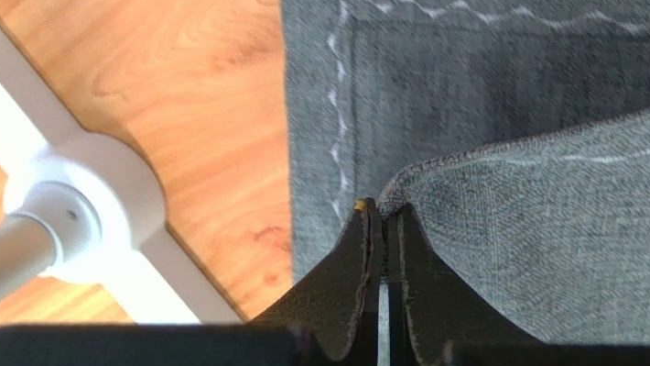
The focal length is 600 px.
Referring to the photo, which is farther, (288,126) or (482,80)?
(288,126)

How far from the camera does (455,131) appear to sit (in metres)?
0.204

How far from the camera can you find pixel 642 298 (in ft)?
0.662

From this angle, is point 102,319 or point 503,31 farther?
point 102,319

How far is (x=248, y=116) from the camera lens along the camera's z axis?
0.764 feet

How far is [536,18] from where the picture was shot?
18.0 centimetres

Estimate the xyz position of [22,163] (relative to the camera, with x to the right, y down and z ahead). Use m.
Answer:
(-0.122, -0.008, 0.254)

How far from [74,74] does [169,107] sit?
1.76 inches

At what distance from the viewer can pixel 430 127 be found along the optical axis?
0.677 feet

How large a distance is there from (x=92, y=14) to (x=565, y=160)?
7.37 inches

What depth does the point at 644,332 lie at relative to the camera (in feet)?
0.678

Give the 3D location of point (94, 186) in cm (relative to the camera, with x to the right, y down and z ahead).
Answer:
(-8.8, 0.1, 24.1)

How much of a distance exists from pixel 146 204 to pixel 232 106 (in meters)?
0.057

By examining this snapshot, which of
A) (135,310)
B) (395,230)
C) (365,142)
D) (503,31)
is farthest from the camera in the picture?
(135,310)

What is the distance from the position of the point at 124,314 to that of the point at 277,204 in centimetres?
11.2

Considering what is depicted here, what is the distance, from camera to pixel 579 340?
0.214 meters

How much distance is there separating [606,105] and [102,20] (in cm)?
19.0

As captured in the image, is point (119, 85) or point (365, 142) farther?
point (119, 85)

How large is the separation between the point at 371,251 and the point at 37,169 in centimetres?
18.2

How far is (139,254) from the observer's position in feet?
0.845

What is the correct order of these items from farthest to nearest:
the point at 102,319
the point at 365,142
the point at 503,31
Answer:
the point at 102,319 → the point at 365,142 → the point at 503,31

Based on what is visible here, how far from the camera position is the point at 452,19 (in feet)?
0.621

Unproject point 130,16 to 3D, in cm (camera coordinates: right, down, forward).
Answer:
(-7.4, -6.4, 23.3)
